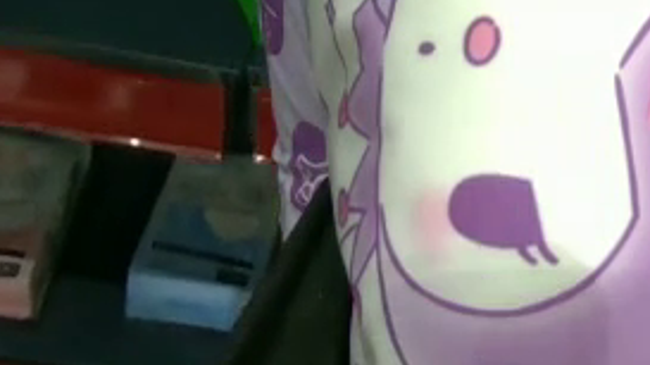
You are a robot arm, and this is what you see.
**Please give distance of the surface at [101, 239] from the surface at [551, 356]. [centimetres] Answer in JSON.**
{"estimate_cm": 77.2}

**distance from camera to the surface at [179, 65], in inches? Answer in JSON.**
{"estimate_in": 15.9}

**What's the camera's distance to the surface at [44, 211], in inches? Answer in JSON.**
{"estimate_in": 30.9}

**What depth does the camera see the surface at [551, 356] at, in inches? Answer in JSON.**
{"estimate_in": 3.0}

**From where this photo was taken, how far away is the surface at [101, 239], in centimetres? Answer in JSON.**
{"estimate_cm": 81.1}

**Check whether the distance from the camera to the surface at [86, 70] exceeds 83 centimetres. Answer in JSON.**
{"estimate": false}

